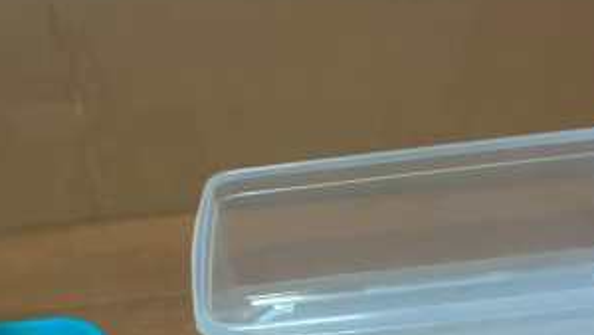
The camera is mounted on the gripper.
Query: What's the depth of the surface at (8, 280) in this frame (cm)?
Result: 52.8 centimetres
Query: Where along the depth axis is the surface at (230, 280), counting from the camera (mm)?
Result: 434 millimetres
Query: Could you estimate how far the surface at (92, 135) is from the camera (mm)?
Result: 599 millimetres
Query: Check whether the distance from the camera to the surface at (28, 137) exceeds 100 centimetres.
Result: nope
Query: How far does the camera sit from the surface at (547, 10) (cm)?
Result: 59.2 centimetres
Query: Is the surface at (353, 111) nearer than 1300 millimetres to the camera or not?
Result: yep
